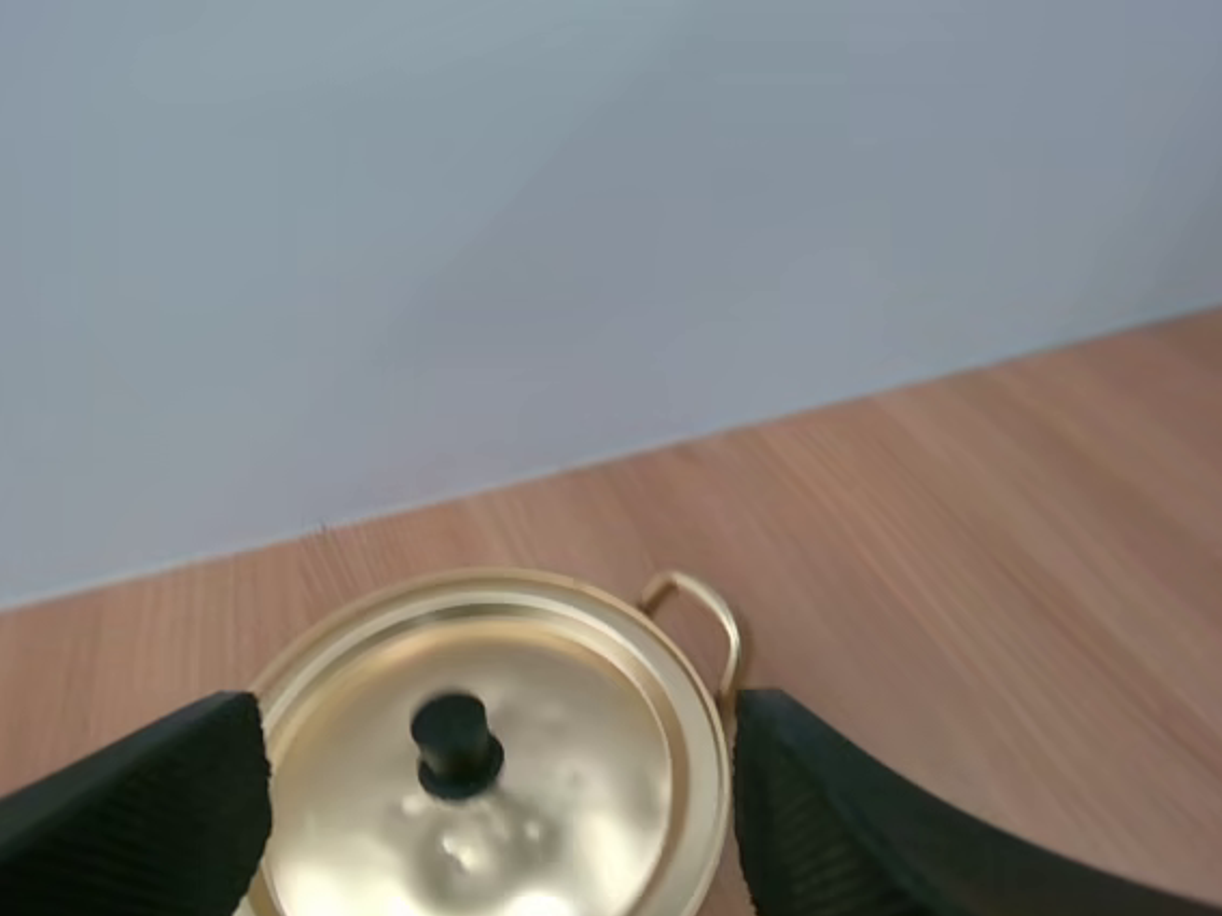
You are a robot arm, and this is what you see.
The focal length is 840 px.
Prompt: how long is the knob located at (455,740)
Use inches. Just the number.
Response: 1.4

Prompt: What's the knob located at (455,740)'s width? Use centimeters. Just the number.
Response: 2.4

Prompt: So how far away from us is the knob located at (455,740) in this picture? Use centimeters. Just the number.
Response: 24.8

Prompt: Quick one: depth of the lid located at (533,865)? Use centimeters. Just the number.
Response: 24.5

